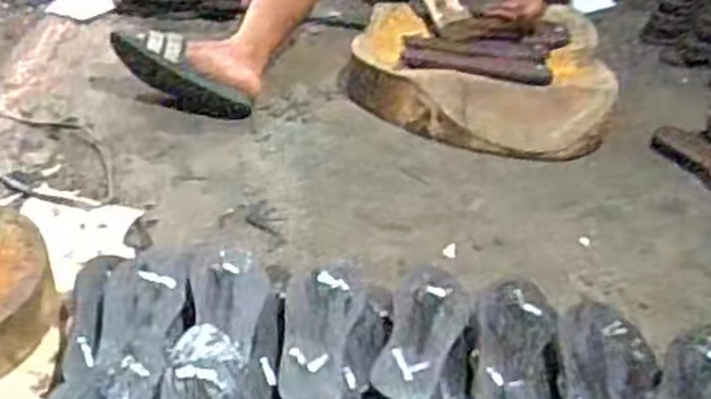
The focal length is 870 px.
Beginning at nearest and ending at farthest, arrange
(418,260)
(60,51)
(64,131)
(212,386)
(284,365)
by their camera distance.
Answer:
(212,386) < (284,365) < (418,260) < (64,131) < (60,51)

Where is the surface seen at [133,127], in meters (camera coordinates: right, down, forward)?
(-0.369, -0.119, 1.427)

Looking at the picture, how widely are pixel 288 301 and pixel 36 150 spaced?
561 millimetres

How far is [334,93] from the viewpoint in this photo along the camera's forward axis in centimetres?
156.2

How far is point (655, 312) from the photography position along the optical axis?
117.7cm

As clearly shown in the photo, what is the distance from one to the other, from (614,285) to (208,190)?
59.5cm

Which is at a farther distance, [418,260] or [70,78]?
[70,78]

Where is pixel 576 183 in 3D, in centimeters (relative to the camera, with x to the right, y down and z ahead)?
(34.3, -2.4, 139.0)

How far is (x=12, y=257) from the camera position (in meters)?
1.022

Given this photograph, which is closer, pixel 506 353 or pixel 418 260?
pixel 506 353

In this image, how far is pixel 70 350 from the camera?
958mm

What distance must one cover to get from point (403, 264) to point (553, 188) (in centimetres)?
32.0

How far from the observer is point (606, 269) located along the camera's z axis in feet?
4.028

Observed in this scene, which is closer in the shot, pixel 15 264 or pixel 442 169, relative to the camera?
pixel 15 264

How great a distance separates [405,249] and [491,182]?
0.238 m

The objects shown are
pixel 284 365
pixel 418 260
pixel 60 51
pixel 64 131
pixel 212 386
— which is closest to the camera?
pixel 212 386

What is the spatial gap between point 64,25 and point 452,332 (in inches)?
42.78

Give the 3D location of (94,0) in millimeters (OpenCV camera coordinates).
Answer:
(-529, -403, 1746)

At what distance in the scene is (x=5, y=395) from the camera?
94.9cm

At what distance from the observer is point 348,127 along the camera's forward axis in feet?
4.893

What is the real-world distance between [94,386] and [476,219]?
0.663 metres

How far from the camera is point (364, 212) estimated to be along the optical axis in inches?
50.60

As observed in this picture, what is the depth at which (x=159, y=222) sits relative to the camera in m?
1.228
